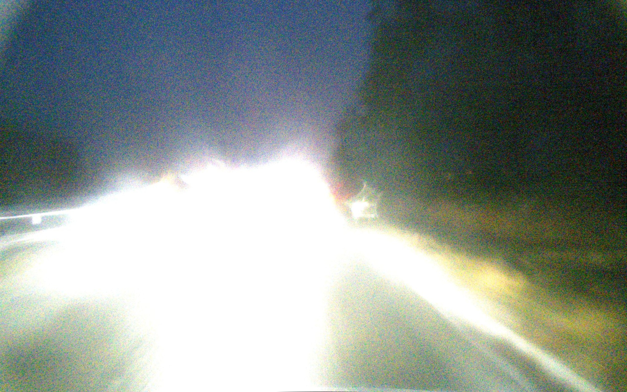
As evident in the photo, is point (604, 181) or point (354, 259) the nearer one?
point (354, 259)

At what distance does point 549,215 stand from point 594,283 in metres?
8.18

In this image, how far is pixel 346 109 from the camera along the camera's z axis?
60.5 meters

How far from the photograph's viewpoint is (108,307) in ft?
22.2

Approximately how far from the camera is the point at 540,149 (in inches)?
648

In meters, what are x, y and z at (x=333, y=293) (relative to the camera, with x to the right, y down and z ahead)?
(0.21, 1.39, 7.64)

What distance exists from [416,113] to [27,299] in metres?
32.5

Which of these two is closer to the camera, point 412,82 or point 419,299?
point 419,299

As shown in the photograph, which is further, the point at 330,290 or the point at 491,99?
the point at 491,99

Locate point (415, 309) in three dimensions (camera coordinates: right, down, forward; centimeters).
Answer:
(124, 142, 673)

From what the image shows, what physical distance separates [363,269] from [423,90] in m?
28.8

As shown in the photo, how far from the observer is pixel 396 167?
53864mm

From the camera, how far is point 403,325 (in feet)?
19.9

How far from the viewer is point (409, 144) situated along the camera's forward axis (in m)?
36.8

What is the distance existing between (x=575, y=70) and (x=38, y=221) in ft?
56.1

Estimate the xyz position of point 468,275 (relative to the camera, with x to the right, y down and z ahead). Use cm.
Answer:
(225, 118, 793)

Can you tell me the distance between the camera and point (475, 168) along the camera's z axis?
44436 mm

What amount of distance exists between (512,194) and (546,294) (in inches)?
509

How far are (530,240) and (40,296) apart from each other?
1310 cm

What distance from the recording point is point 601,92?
1446cm

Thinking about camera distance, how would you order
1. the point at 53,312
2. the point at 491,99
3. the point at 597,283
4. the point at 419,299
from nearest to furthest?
the point at 53,312 < the point at 419,299 < the point at 597,283 < the point at 491,99

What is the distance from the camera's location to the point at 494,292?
6805 mm

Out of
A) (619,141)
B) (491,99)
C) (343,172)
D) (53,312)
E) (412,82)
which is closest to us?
(53,312)
